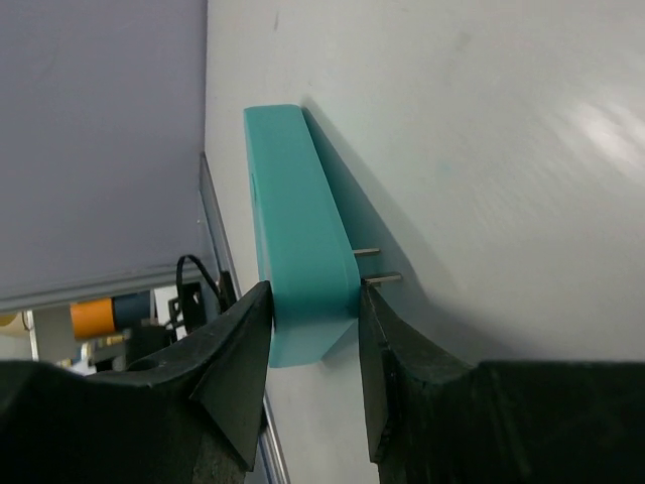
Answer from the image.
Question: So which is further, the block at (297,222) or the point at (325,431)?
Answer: Looks like the point at (325,431).

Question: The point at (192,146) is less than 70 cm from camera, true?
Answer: Yep

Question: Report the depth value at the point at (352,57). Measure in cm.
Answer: 16.1 cm or so.

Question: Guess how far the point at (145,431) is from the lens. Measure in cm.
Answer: That's 5.4 cm.

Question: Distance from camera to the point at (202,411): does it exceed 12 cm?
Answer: Nope

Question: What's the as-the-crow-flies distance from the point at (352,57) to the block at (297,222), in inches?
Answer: Around 2.8 in, point to point.

